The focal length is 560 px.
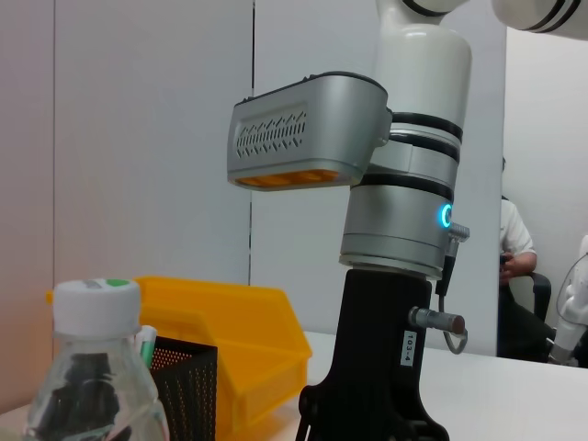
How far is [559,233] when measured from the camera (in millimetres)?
2415

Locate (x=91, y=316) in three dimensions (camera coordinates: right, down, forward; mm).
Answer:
(-73, 35, 210)

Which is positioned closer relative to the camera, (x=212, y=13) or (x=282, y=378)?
(x=282, y=378)

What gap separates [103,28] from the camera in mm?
675

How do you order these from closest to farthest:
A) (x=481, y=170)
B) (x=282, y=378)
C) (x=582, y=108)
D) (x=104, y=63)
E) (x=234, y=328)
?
(x=282, y=378) < (x=234, y=328) < (x=104, y=63) < (x=481, y=170) < (x=582, y=108)

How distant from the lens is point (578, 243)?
2.38m

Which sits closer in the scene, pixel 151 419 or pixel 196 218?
pixel 151 419

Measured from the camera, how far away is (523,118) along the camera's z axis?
97.24 inches

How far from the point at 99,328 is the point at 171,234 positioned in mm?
589

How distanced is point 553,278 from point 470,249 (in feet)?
6.00

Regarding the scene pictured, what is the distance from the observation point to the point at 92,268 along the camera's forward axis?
2.189 ft

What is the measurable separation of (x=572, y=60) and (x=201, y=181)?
2.12 m

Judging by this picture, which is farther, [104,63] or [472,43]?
[472,43]

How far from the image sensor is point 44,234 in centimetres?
60.6

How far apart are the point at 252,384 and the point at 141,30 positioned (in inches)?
19.43

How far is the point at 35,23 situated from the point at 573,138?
2.33 m

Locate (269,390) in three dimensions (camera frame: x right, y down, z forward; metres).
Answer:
(-0.016, 0.148, 0.495)

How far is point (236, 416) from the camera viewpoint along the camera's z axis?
44.9 centimetres

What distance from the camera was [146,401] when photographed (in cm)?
22.2

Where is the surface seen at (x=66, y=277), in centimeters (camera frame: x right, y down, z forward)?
(-24.9, 6.1, 63.4)

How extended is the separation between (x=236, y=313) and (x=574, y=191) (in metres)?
2.21

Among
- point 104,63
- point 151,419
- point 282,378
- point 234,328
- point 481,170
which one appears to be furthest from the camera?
point 481,170

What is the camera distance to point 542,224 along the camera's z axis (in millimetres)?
2446
